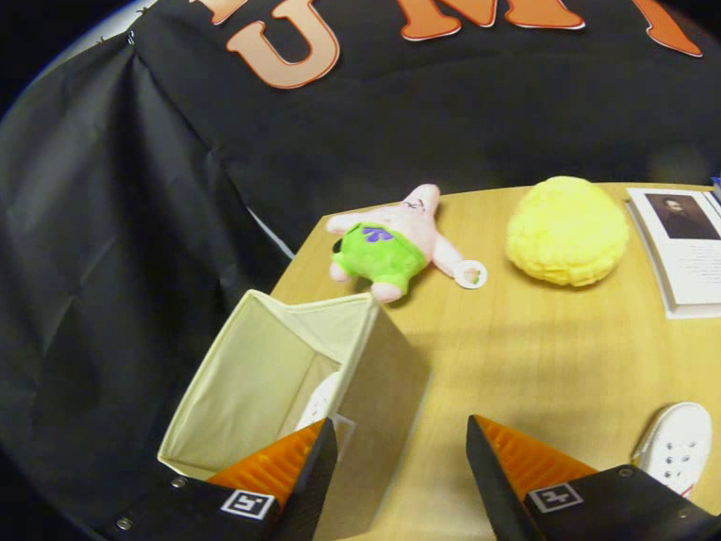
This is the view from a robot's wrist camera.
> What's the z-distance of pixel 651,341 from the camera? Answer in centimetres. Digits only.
22.2
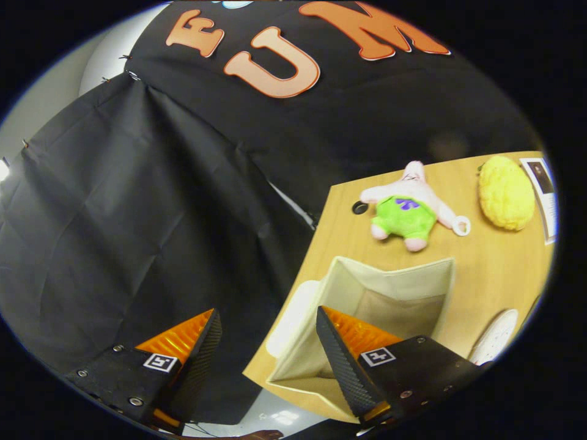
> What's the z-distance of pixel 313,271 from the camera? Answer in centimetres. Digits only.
56.4
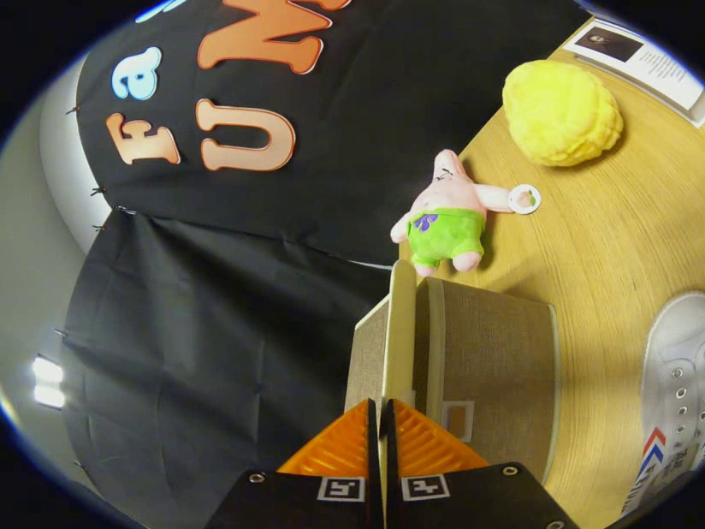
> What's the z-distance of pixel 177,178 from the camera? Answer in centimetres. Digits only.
80.8
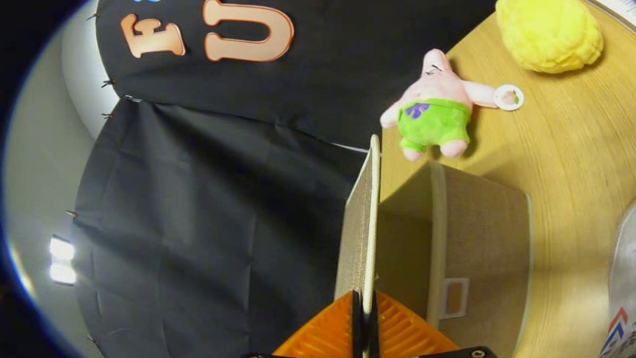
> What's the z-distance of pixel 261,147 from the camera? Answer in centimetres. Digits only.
95.3
